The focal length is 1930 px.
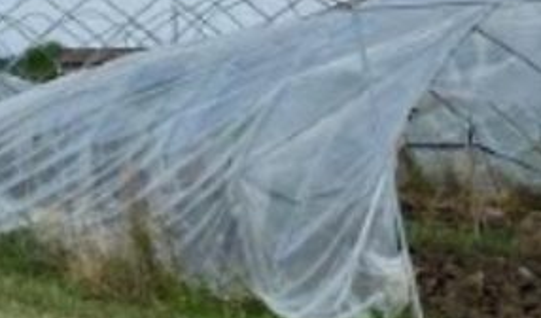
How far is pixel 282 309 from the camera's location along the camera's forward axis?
44.6ft

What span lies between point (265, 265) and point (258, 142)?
4.41 feet

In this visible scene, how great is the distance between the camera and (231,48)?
678 inches

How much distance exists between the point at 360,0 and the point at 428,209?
14.7ft

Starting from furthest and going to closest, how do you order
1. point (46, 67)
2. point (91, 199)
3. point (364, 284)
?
point (46, 67), point (91, 199), point (364, 284)

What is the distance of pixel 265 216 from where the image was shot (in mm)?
14503

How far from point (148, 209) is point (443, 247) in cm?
274

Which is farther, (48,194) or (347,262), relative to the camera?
(48,194)

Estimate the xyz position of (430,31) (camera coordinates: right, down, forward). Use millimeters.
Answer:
(1220, -976, 14830)

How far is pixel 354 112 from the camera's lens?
47.9ft

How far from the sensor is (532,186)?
2076 cm

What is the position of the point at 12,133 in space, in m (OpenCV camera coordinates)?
(-2.48, -0.24, 18.53)

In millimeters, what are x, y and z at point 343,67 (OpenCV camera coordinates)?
(573, -723, 15274)

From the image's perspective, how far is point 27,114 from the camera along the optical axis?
60.7 feet

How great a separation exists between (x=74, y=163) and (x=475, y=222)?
3.96m

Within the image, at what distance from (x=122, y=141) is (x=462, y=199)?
4.81m

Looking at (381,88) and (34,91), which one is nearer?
(381,88)

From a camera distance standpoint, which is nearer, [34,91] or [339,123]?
[339,123]

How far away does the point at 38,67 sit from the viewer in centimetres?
3593

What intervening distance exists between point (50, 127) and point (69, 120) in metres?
0.23

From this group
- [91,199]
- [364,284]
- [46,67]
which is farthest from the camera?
[46,67]

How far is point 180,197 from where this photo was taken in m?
15.5

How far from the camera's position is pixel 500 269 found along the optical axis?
49.9ft
